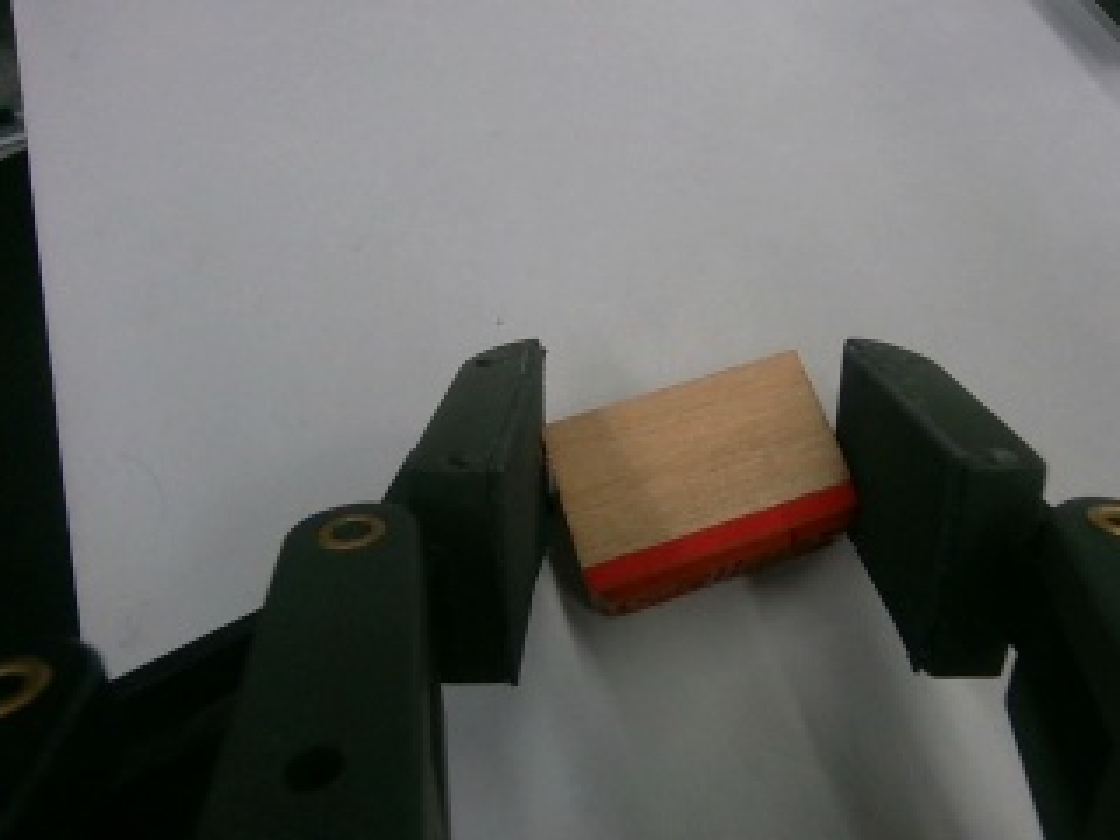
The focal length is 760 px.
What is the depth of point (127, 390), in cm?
12.1
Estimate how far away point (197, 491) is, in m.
0.113
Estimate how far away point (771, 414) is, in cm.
9.8
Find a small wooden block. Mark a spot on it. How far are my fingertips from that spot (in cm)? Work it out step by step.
Where the fingertips would meet: pixel (699, 464), depth: about 11.2 cm
Small wooden block: pixel (687, 477), depth: about 9.5 cm
Ahead = object depth - fingertip depth = 9.5 - 11.2 = -1.7 cm
Right of the fingertips: about -0.3 cm
Down from the fingertips: about 0.1 cm
Distance = sqrt(ahead^2 + right^2 + down^2) = sqrt((-1.7)^2 + (-0.3)^2 + 0.1^2) = 1.7 cm
